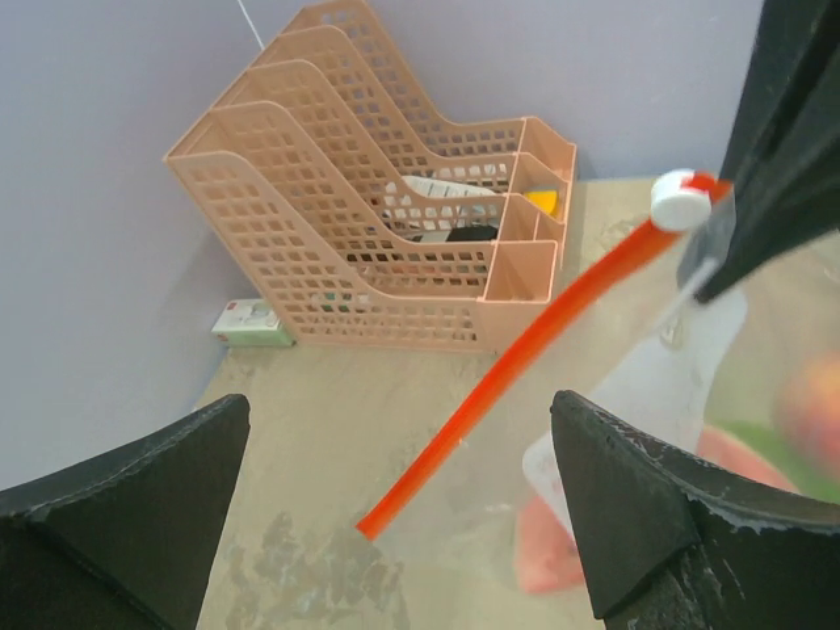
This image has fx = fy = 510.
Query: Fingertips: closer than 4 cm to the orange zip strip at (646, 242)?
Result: no
